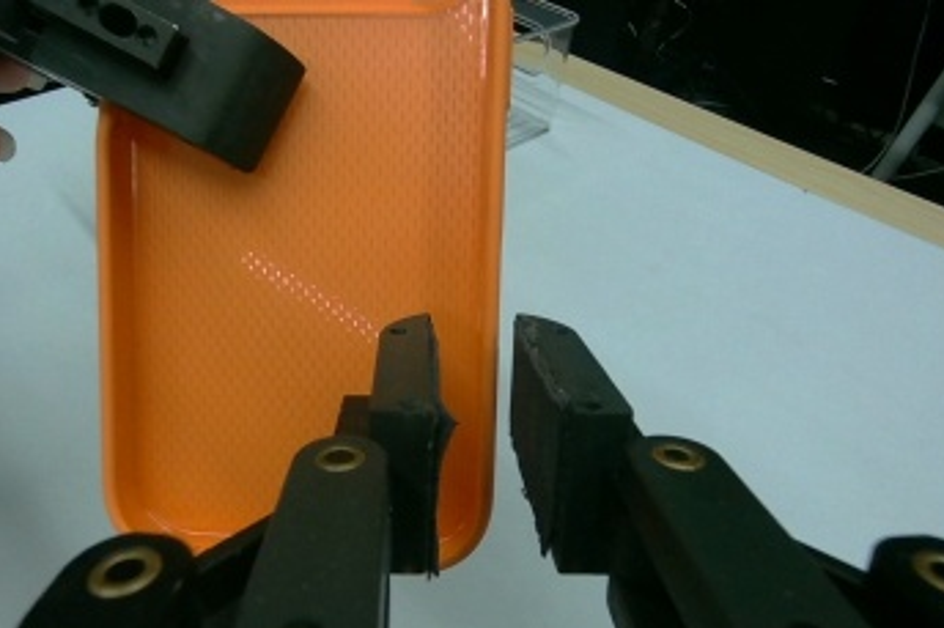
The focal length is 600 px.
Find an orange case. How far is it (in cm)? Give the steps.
Position in the image: (270, 261)
Endpoints: (99, 268), (497, 284)
Size in the image = √((497 - 99)² + (284 - 268)²) = 398 px
Actual size ≈ 7.0 cm
Distance from the camera = focal length · actual size / size in the image = 600 · 7.0 / 398 = 10.6 cm
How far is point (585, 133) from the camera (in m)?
0.407
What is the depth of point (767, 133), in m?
1.665
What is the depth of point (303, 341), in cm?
11.3
